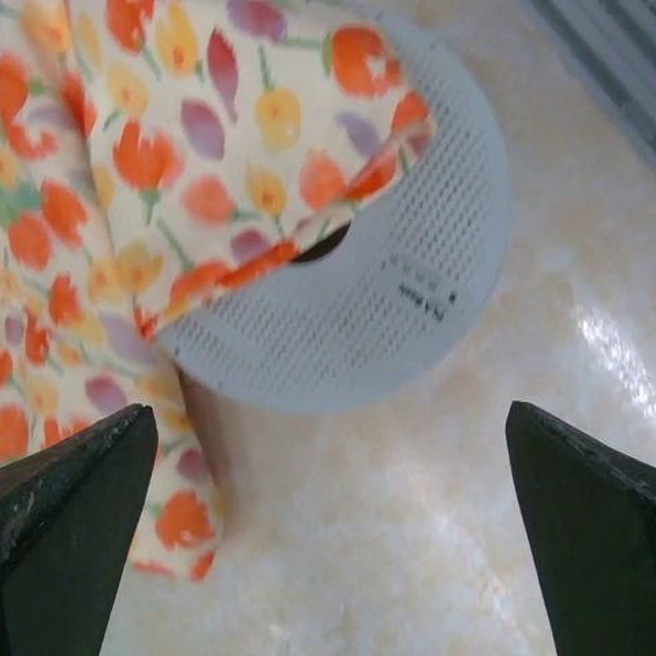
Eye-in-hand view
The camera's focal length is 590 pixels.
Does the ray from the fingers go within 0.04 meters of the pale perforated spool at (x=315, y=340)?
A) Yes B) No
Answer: B)
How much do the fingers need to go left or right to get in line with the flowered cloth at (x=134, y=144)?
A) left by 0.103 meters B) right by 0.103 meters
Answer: A)
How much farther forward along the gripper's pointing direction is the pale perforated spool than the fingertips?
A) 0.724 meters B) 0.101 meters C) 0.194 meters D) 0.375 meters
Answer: B)
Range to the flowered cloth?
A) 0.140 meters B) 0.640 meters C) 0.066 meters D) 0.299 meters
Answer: D)
